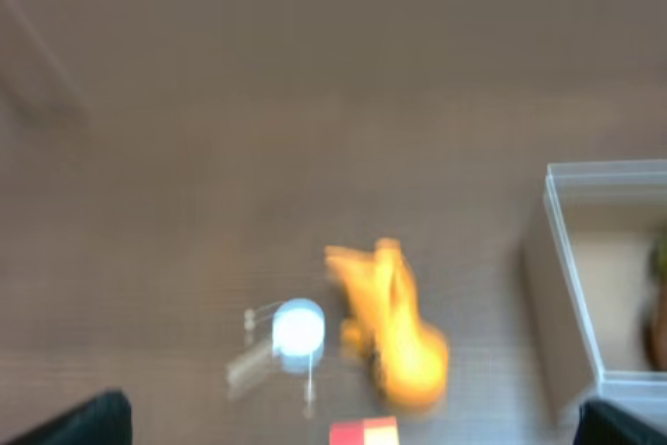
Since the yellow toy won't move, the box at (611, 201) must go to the left in the image to meet it.
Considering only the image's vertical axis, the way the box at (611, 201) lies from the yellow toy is up.
